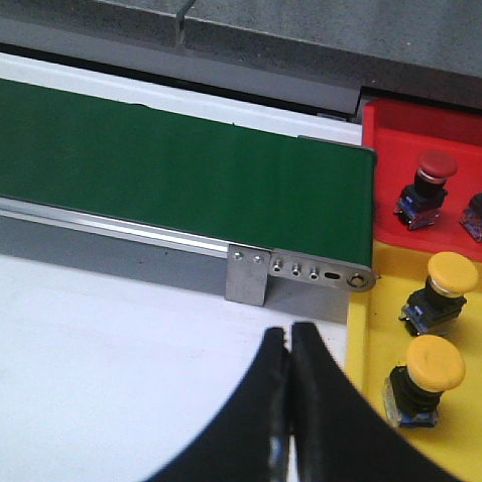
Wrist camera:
Input: How far do I need to slide sideways to line up with the dark red-capped push button at (436,163)?
Output: 132 mm right
Input: How far forward along the approach axis does the dark red-capped push button at (436,163) sit relative to the gripper's fingertips?
Output: 351 mm
Input: Before grasping the yellow button at (436,366), what lateral and vertical alignment move is needed?
Output: 89 mm right; 118 mm down
